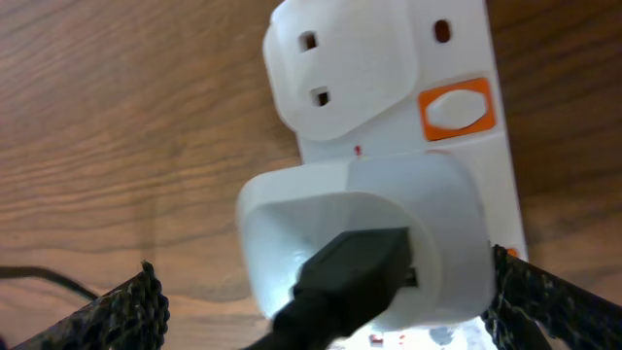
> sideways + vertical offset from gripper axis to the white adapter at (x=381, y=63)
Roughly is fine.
2 cm right, 6 cm up.
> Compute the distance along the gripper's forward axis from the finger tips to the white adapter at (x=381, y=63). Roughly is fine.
3 cm.
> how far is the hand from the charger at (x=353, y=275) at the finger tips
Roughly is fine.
5 cm.
